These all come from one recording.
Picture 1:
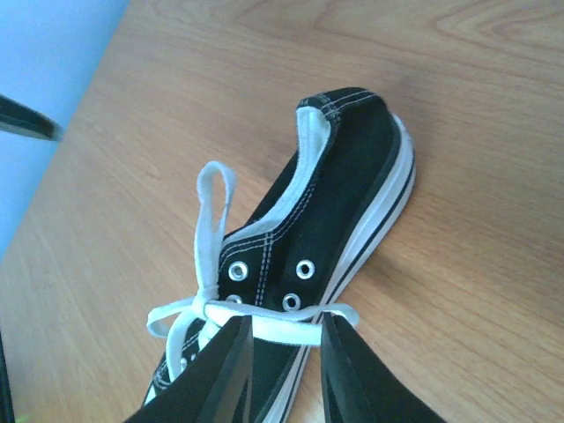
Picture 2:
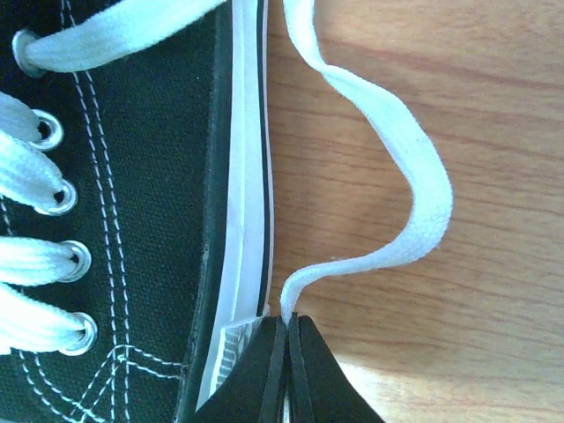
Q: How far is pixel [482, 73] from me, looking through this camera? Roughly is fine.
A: Pixel [482, 73] sits about 94 millimetres away.
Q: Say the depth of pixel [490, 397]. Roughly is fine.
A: Close to 100 millimetres.
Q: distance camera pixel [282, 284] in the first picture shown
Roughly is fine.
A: 167 millimetres or so.
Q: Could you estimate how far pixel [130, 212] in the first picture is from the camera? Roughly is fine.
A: 351 millimetres from the camera.
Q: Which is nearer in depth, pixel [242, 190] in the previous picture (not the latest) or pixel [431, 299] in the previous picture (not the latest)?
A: Pixel [431, 299] in the previous picture (not the latest) is nearer.
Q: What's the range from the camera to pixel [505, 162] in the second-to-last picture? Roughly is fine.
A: Looks like 154 millimetres.
